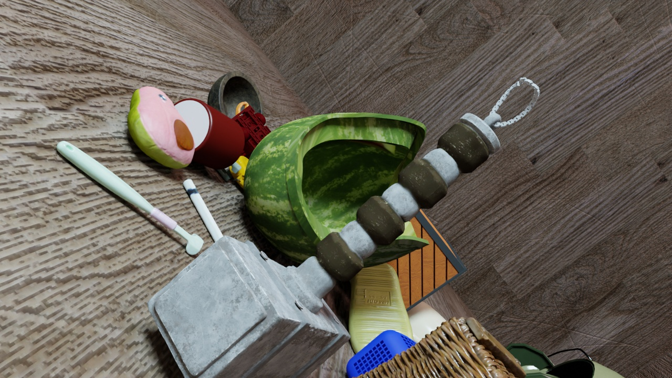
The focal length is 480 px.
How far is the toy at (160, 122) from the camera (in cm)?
54.5
